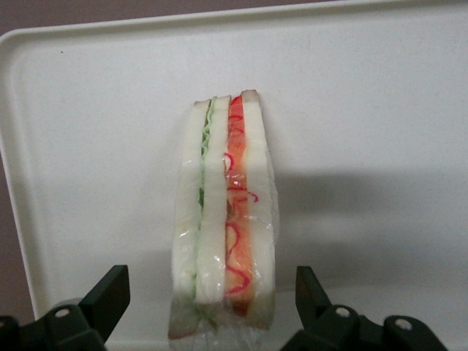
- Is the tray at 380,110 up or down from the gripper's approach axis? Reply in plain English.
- To aim directly at the tray at 380,110, the end effector must shift, in its own frame, up.
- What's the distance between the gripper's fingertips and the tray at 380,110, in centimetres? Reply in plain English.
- The separation between the fingertips and the tray at 380,110 measures 15.5 centimetres.
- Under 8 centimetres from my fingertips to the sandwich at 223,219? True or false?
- true
